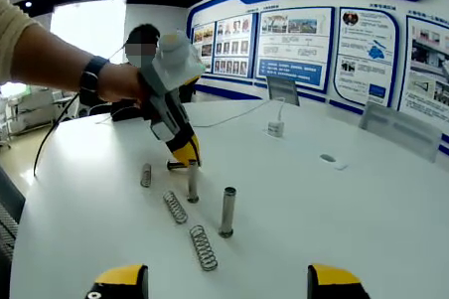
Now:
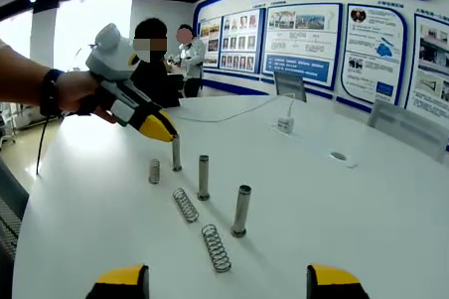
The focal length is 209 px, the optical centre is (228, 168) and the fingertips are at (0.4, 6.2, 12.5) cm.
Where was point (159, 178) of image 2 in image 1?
[150, 182]
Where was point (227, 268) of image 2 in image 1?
[214, 267]
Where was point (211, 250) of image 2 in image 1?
[198, 250]
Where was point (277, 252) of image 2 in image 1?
[264, 252]
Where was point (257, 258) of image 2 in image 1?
[245, 258]
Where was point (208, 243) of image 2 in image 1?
[195, 243]
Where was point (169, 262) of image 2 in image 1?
[159, 262]
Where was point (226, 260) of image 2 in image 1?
[213, 259]
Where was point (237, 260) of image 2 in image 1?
[224, 260]
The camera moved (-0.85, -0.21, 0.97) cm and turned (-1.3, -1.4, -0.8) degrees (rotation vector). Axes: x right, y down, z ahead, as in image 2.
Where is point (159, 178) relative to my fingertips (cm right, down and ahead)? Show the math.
Match in image 1: (150, 182)
Lens distortion: small
Corrected for the turn = (150, 182) rotated by (1.3, 1.4, 0.8) degrees = (156, 176)
Shift in x = 156 − 159 = -3 px, too small to triangulate
Estimated depth ≈ 29.6 cm
Right of the camera ≈ -10.2 cm
Down from the camera ≈ 1.4 cm
Offset = (right, down, depth) − fingertips = (-10.2, 1.4, 29.6) − (0.4, 6.2, 12.5) = (-10.6, -4.8, 17.1) cm
If I closed now, would that point be between the fingertips? no
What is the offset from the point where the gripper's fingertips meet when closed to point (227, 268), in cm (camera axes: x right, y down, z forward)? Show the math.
Match in image 1: (214, 267)
Lens distortion: small
Corrected for the turn = (214, 267) rotated by (1.3, 1.4, 0.8) degrees = (218, 261)
Shift in x = 218 − 227 = -9 px, too small to triangulate
Estimated depth ≈ 16.9 cm
Right of the camera ≈ 0.0 cm
Down from the camera ≈ 8.7 cm
Offset = (right, down, depth) − fingertips = (0.0, 8.7, 16.9) − (0.4, 6.2, 12.5) = (-0.4, 2.5, 4.4) cm
If I closed now, would that point be between the fingertips? no
